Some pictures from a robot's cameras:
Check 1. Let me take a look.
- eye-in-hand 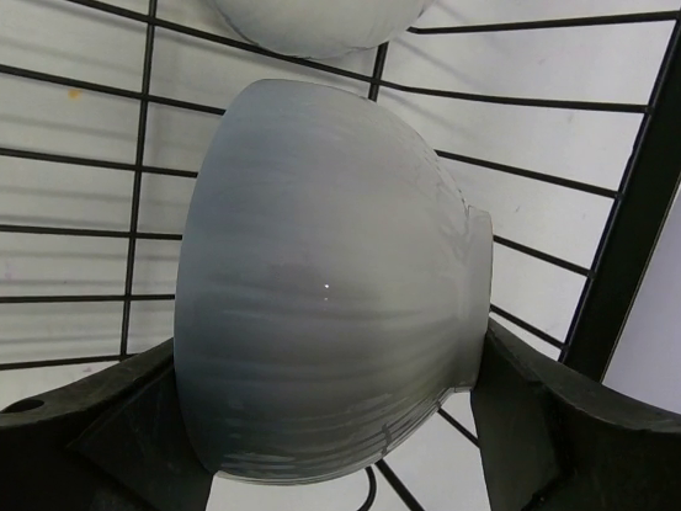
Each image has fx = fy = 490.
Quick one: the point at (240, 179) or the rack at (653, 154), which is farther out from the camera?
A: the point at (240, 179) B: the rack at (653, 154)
B
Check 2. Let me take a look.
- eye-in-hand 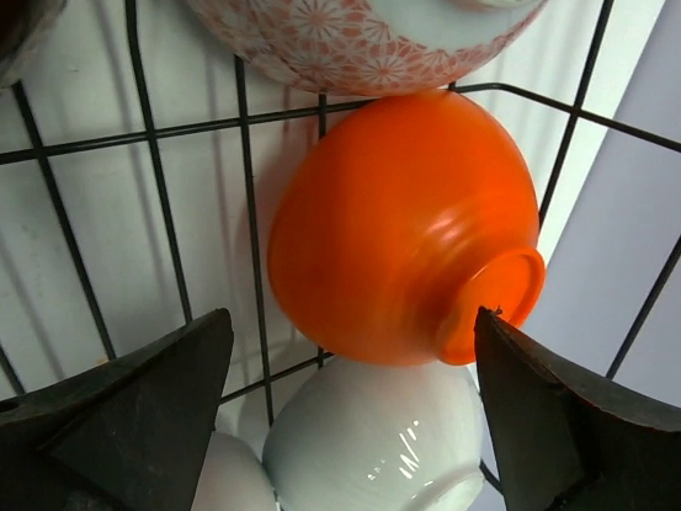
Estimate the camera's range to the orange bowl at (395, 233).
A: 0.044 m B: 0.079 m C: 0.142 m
C
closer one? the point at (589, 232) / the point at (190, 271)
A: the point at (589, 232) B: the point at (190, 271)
B
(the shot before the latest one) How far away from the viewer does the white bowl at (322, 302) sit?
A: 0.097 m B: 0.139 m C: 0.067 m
A
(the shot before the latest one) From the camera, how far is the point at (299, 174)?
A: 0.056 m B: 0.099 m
B
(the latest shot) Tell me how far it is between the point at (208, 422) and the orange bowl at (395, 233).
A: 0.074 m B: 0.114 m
A
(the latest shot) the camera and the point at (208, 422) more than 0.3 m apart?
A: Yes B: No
B
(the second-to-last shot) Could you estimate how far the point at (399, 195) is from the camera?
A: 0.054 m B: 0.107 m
B
